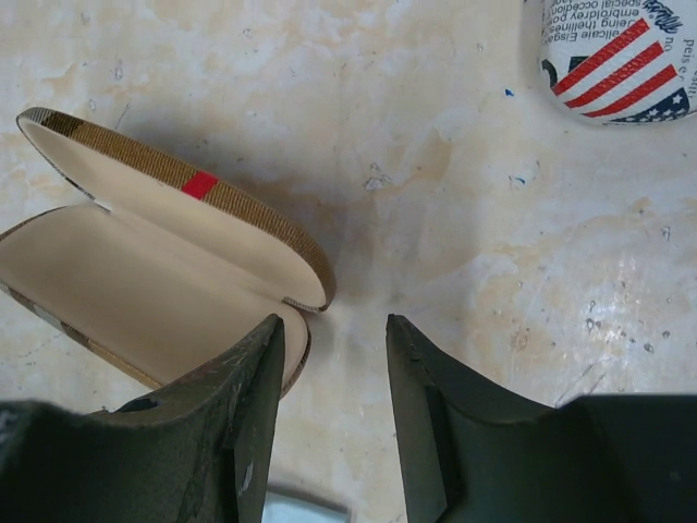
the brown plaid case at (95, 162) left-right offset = 114 millimetres to the left
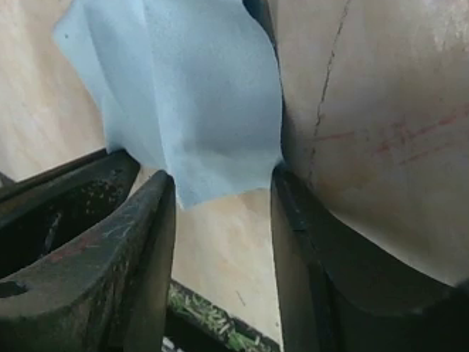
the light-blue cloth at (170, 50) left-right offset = 15 millimetres to the left
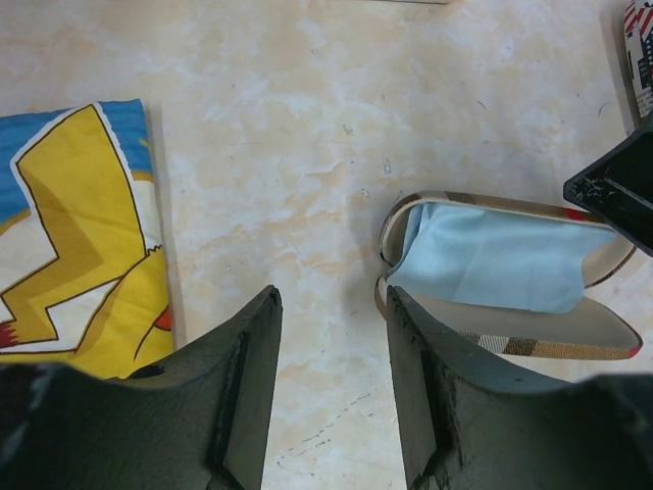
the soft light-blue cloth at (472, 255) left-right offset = 82 millimetres to the right
